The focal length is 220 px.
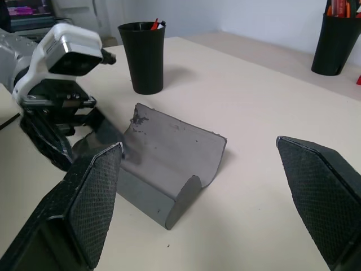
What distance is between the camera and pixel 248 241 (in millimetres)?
190

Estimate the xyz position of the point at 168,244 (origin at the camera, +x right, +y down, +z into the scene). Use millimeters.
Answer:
(-9, 95, 192)

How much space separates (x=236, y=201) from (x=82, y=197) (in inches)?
7.51

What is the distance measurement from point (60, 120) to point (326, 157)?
0.800 ft

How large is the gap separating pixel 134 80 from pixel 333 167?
15.21 inches

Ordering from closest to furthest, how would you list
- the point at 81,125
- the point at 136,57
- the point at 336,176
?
the point at 336,176, the point at 81,125, the point at 136,57

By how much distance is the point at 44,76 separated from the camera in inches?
8.75

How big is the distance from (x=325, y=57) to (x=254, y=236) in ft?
1.483

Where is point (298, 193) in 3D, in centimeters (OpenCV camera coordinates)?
(4.6, 2.2, 8.4)

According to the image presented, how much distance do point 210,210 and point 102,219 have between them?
0.161 m

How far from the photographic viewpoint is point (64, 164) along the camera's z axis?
0.189 m

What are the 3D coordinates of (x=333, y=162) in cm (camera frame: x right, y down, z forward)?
(4.9, 0.9, 6.9)

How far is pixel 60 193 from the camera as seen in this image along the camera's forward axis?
0.061m

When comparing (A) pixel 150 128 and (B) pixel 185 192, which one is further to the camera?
(A) pixel 150 128

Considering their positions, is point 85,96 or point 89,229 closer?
point 89,229

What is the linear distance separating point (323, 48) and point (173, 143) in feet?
1.352

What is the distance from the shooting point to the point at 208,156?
0.263 m

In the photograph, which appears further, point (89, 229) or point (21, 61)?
point (21, 61)

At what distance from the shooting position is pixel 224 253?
184mm

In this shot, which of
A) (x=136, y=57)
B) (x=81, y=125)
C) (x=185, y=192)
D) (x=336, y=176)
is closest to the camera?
(x=336, y=176)

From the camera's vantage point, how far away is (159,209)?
19.9 cm

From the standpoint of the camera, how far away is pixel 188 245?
0.191 m

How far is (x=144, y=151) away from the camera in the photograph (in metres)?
0.282
